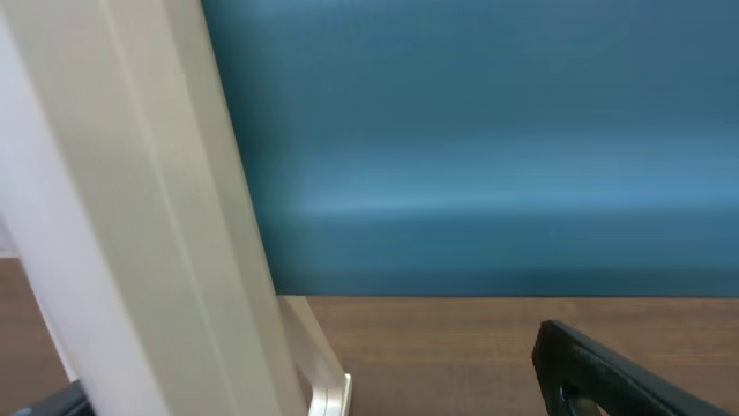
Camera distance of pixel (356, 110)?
6.7 centimetres.

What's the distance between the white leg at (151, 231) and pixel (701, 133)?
8.9 centimetres.

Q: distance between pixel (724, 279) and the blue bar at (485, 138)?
5.3 centimetres.

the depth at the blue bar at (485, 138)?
6.8 centimetres.

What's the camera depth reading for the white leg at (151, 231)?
5.1 centimetres.

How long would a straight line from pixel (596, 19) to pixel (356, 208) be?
5.1 centimetres.

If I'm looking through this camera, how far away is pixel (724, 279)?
7.1 centimetres.

